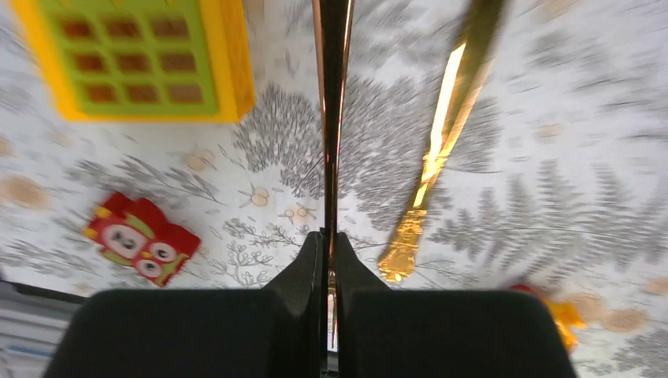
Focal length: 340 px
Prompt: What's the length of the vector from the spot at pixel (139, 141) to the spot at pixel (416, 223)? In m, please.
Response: 0.187 m

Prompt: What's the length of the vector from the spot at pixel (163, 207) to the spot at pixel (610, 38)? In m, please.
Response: 0.281 m

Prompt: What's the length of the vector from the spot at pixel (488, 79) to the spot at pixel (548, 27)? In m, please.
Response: 0.034 m

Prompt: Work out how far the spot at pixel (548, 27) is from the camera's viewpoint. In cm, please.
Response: 16.4 cm

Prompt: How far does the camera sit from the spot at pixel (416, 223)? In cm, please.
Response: 23.0 cm

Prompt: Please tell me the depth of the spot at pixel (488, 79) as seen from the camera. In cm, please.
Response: 17.8 cm

